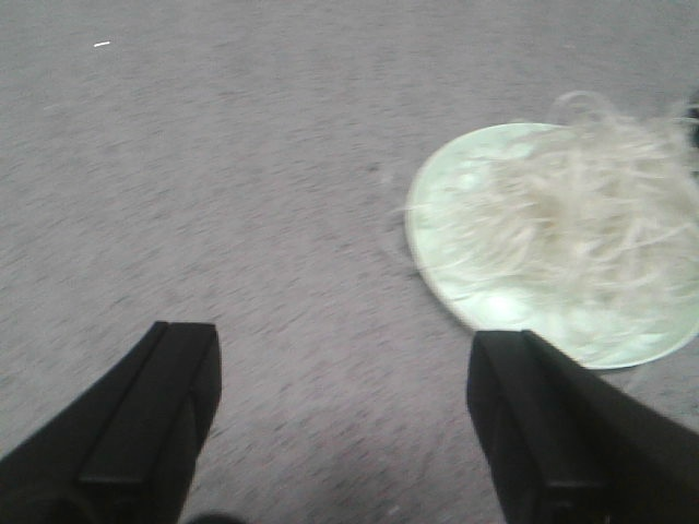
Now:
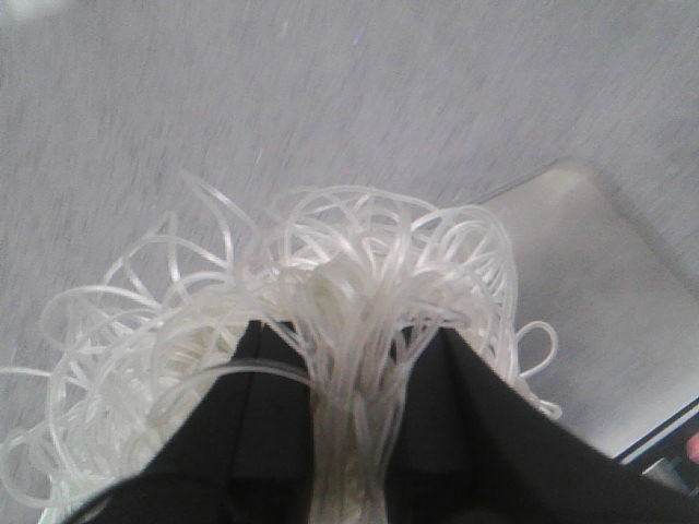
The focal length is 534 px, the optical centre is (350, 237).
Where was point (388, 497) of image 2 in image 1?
on the gripper
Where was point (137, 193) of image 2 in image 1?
[478, 50]
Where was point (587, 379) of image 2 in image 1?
out of view
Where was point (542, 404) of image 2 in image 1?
out of view
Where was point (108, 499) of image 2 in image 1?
on the gripper
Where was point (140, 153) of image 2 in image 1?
[482, 30]
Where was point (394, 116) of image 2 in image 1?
[676, 50]
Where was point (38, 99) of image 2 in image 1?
out of view
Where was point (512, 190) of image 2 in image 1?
out of view
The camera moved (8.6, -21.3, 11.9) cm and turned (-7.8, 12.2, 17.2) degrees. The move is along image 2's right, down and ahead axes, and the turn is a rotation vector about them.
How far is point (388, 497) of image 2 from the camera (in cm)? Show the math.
Match in image 1: it moves with the camera, so can't triangulate
Depth ≈ 9.2 cm
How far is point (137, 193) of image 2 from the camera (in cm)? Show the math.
Match in image 1: (478, 50)
Lens distortion: small
Corrected for the turn = (478, 50) rotated by (7.8, -12.2, -17.2) degrees = (293, -46)
Shift in y = -46 − 193 = -239 px
Pixels from centre = -46 − 237 = -283 px
Depth = (focal length × move down − pixels from centre × move ahead) ÷ shift = (534 × (-21.3) − (-283) × 11.9) ÷ (-239) = (-11374.2 − (-3367.7)) ÷ (-239) = -8006.5 ÷ (-239) = 33.5 cm
